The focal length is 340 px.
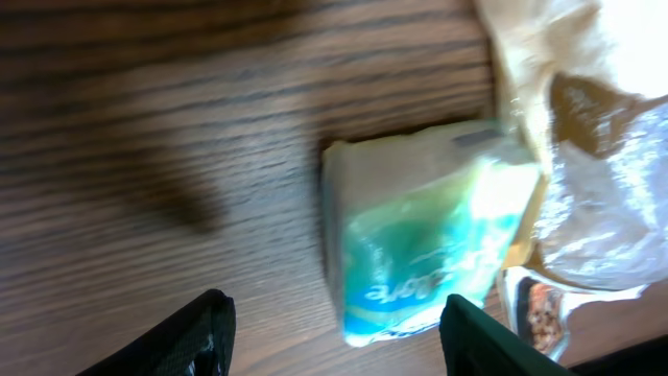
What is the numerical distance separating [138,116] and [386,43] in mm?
59

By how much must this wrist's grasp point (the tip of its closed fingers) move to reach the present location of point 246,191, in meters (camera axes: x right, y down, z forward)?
(-0.024, -0.033, 0.001)

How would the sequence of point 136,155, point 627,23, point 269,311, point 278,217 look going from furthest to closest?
point 269,311
point 278,217
point 136,155
point 627,23

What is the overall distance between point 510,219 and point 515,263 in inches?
1.24

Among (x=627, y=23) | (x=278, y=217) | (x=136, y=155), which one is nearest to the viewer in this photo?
(x=627, y=23)

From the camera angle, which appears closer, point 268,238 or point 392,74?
point 392,74

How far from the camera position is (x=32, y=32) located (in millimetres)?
62

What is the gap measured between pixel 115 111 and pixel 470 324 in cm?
9.3

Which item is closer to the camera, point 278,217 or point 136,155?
point 136,155

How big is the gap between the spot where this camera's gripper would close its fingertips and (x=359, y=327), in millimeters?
11

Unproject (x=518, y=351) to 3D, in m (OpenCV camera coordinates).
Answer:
(0.034, 0.031, 0.063)

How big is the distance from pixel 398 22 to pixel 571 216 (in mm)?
74

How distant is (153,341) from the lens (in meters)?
0.065

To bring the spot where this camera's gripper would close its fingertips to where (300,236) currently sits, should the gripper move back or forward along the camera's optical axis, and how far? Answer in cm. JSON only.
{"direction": "forward", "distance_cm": 1.8}

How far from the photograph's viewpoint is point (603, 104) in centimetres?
7.3

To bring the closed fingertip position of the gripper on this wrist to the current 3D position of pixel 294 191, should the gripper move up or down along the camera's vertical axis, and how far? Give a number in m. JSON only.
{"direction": "up", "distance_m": 0.033}

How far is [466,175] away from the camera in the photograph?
8.0cm

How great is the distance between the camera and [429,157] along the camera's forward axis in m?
0.084

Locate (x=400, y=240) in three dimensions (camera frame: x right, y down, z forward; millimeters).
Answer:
(16, 13, 83)

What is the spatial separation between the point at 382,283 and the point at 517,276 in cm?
6.5

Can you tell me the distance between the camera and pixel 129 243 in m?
0.097

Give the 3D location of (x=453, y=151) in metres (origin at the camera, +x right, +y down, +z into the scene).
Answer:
(0.030, -0.009, 0.085)

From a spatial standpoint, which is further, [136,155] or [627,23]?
[136,155]

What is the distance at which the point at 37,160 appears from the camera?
3.00 inches

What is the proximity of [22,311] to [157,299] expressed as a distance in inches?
1.47

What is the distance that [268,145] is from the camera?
8.9cm

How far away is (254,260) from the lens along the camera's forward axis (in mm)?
115
